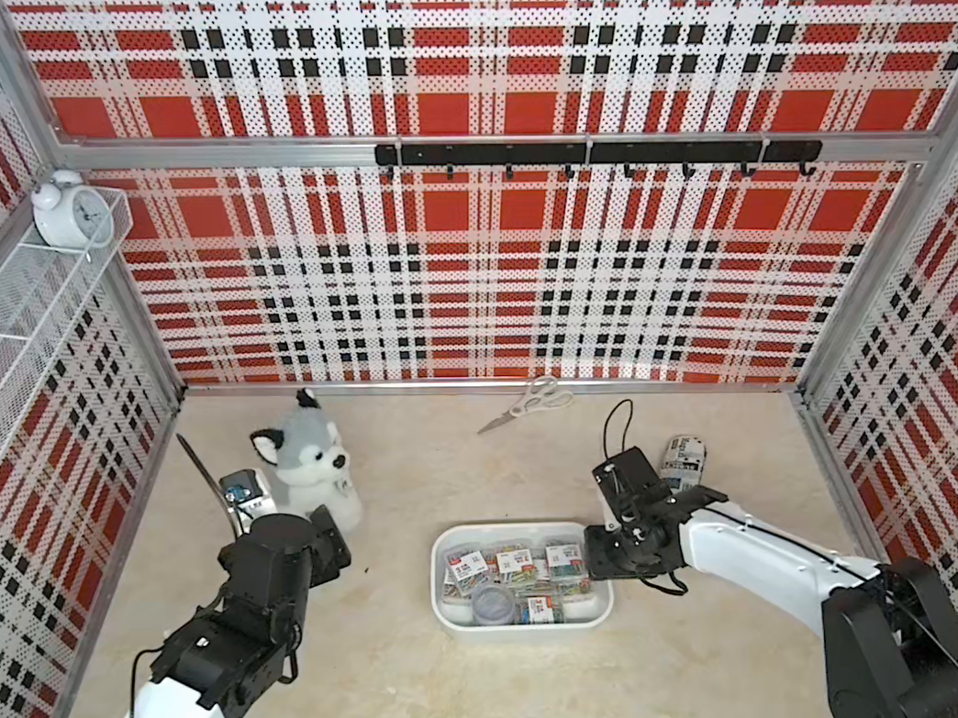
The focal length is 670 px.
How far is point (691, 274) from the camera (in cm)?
111.3
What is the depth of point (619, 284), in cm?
113.4
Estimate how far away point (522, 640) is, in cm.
92.3
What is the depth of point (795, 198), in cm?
100.2
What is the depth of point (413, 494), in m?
1.084
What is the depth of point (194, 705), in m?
0.505
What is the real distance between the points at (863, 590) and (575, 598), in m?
0.480
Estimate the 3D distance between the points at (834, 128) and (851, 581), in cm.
70.7
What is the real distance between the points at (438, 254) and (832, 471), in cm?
75.9
